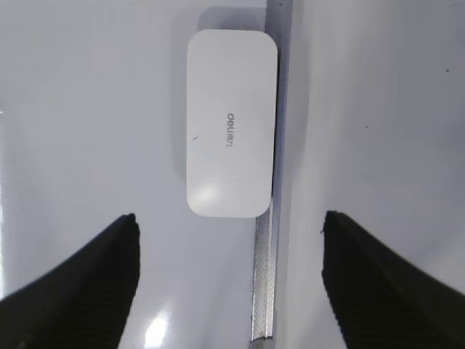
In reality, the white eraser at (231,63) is 2.5 inches wide.
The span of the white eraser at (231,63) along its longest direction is 5.4 inches.
